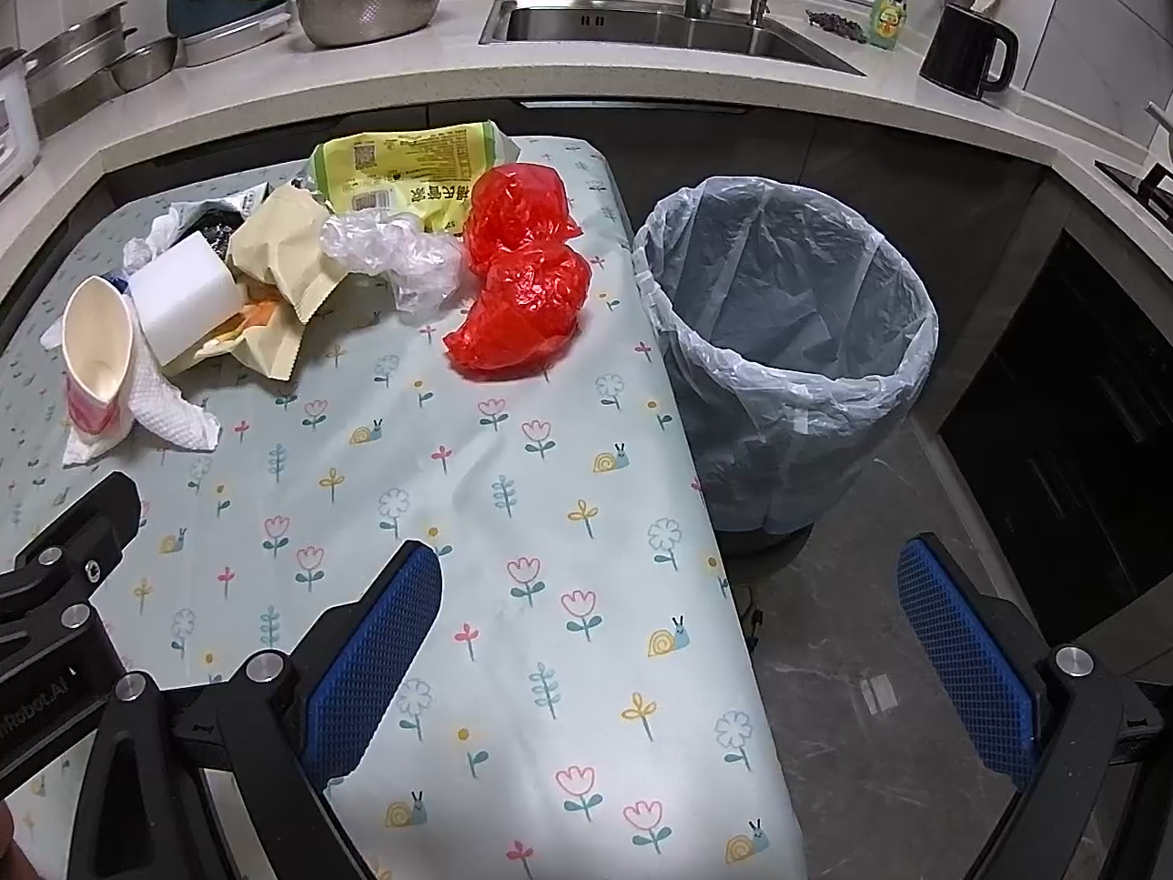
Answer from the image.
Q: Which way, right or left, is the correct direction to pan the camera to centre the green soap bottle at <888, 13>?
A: right
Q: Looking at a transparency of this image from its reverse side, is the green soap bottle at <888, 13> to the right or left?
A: left
